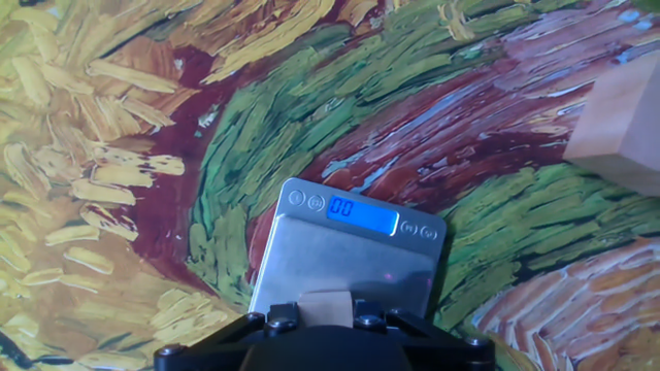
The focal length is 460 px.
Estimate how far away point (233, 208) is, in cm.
29.9
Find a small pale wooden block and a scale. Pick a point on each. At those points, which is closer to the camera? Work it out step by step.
Small pale wooden block: pixel (613, 147), depth ≈ 24.4 cm
Scale: pixel (356, 243), depth ≈ 28.5 cm
Depths: 24.4 < 28.5
Closer: small pale wooden block
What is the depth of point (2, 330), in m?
0.30
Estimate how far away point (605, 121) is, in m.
0.26
